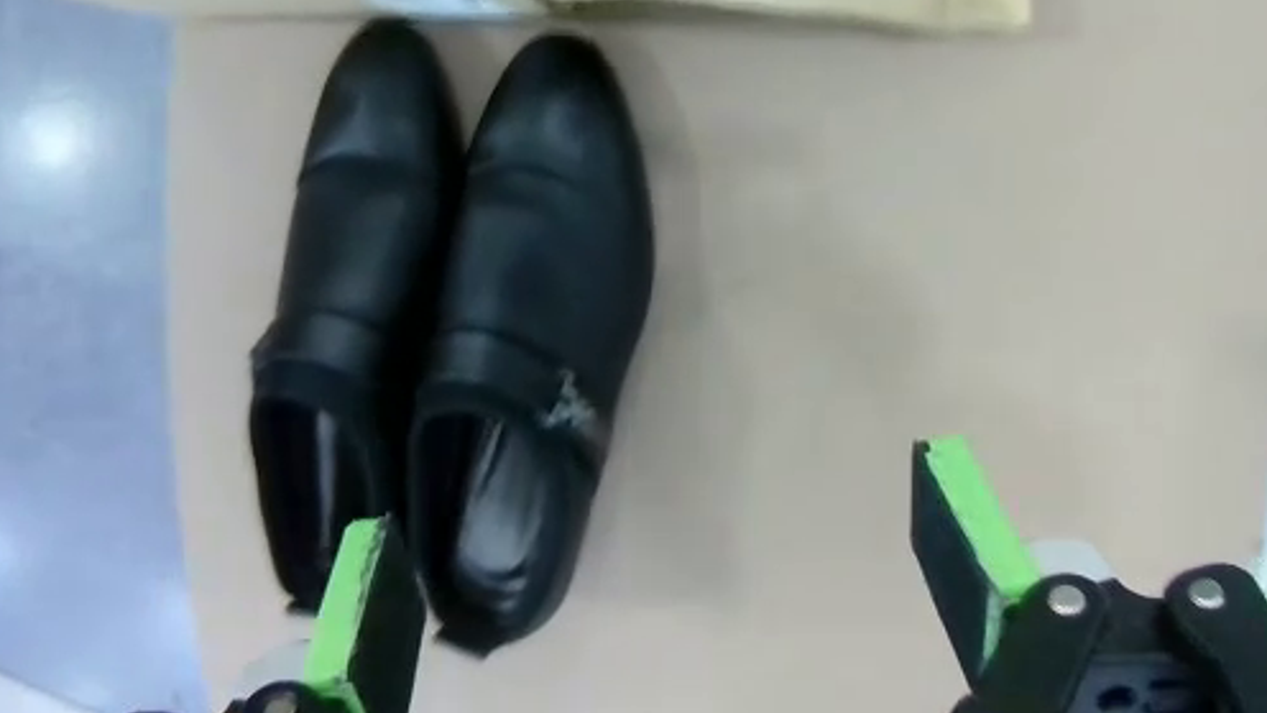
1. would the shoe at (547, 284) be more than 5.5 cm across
yes
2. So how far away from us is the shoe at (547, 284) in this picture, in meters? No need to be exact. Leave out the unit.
0.38
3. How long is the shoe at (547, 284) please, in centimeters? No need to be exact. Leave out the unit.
27
